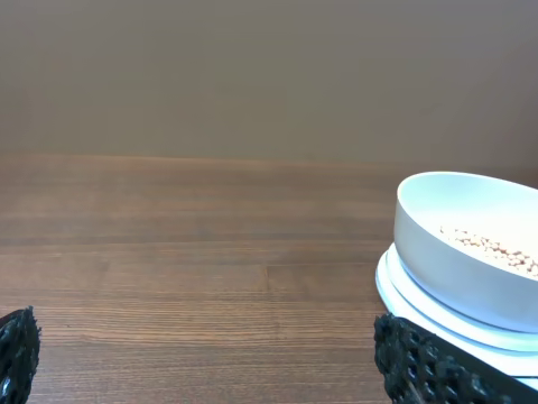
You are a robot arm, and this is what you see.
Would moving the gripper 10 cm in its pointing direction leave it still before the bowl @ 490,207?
yes
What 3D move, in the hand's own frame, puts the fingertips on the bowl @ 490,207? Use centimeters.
right: 27.2 cm, down: 8.9 cm and forward: 24.9 cm
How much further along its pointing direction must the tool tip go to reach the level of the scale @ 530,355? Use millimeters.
approximately 123 mm
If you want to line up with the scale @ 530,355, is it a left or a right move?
right
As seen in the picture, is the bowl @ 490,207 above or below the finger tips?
above
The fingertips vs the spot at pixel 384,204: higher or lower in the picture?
lower
